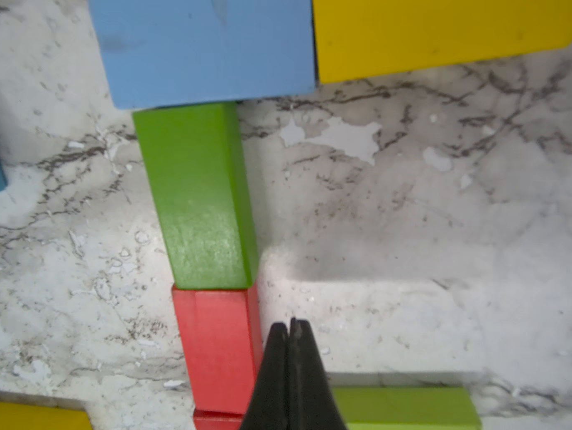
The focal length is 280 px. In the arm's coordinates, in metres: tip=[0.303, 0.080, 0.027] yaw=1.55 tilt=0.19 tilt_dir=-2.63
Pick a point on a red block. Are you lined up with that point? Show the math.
Red block: pixel (216, 348)
Going straight down, the gripper lands at: (289, 295)
Gap right in the image: about -0.027 m
Gap up in the image: about -0.015 m
Image right, in the arm's axes = (cos(yaw), sin(yaw)) = (cos(1.55), sin(1.55)) = (0.021, 1.000)
Image up, in the arm's axes = (-sin(yaw), cos(yaw)) = (-1.000, 0.021)
Move = gap right * image right + gap up * image up = -0.027 * (0.021, 1.000) + (-0.015) * (-1.000, 0.021) = (0.014, -0.027) m
Goal = tip + move = (0.303, 0.080) + (0.014, -0.027) = (0.317, 0.053) m
Length of the move = sqrt(0.014^2 + (-0.027)^2) = 0.030 m
Lined up (within 0.02 m)? 0.030 >= 0.02, so no
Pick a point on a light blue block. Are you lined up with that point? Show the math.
Light blue block: pixel (202, 37)
Going straight down, the gripper lands at: (289, 295)
Gap right in the image: about -0.022 m
Gap up in the image: about 0.089 m
Image right, in the arm's axes = (cos(yaw), sin(yaw)) = (cos(1.55), sin(1.55)) = (0.021, 1.000)
Image up, in the arm's axes = (-sin(yaw), cos(yaw)) = (-1.000, 0.021)
Move = gap right * image right + gap up * image up = -0.022 * (0.021, 1.000) + 0.089 * (-1.000, 0.021) = (-0.089, -0.020) m
Goal = tip + move = (0.303, 0.080) + (-0.089, -0.020) = (0.214, 0.060) m
Length of the move = sqrt((-0.089)^2 + (-0.020)^2) = 0.091 m
Lined up (within 0.02 m)? 0.091 >= 0.02, so no
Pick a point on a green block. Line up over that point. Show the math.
Green block: pixel (199, 196)
Going straight down, the gripper lands at: (289, 295)
Gap right in the image: about -0.028 m
Gap up in the image: about 0.045 m
Image right, in the arm's axes = (cos(yaw), sin(yaw)) = (cos(1.55), sin(1.55)) = (0.021, 1.000)
Image up, in the arm's axes = (-sin(yaw), cos(yaw)) = (-1.000, 0.021)
Move = gap right * image right + gap up * image up = -0.028 * (0.021, 1.000) + 0.045 * (-1.000, 0.021) = (-0.046, -0.027) m
Goal = tip + move = (0.303, 0.080) + (-0.046, -0.027) = (0.257, 0.053) m
Length of the move = sqrt((-0.046)^2 + (-0.027)^2) = 0.053 m
Lined up already (within 0.02 m)? 0.053 >= 0.02, so no
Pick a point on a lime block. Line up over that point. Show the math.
Lime block: pixel (405, 406)
Going straight down, the gripper lands at: (289, 295)
Gap right in the image: about 0.050 m
Gap up in the image: about -0.043 m
Image right, in the arm's axes = (cos(yaw), sin(yaw)) = (cos(1.55), sin(1.55)) = (0.021, 1.000)
Image up, in the arm's axes = (-sin(yaw), cos(yaw)) = (-1.000, 0.021)
Move = gap right * image right + gap up * image up = 0.050 * (0.021, 1.000) + (-0.043) * (-1.000, 0.021) = (0.044, 0.049) m
Goal = tip + move = (0.303, 0.080) + (0.044, 0.049) = (0.347, 0.129) m
Length of the move = sqrt(0.044^2 + 0.049^2) = 0.066 m
Lined up already (within 0.02 m)? 0.066 >= 0.02, so no
